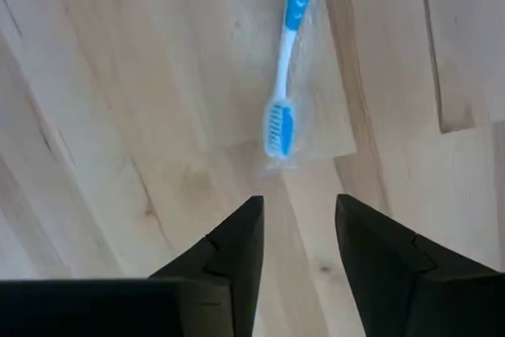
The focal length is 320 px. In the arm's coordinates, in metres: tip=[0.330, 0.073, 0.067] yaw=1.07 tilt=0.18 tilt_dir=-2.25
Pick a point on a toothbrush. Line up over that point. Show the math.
Toothbrush: at (280, 111)
Going straight down, the gripper lands at: (318, 149)
Offset right in the image ≈ -0.021 m
Offset up in the image ≈ 0.022 m
Image right, in the arm's axes = (cos(yaw), sin(yaw)) = (cos(1.07), sin(1.07)) = (0.480, 0.877)
Image up, in the arm's axes = (-sin(yaw), cos(yaw)) = (-0.877, 0.480)
Move = offset right × image right + offset up × image up = -0.021 × (0.480, 0.877) + 0.022 × (-0.877, 0.480) = (-0.029, -0.008) m
Goal = tip + move = (0.330, 0.073) + (-0.029, -0.008) = (0.301, 0.065) m
Distance to move = √((-0.029)² + (-0.008)²) = 0.030 m
Lined up to begin with (within 0.02 m)? 0.030 ≥ 0.02, so no
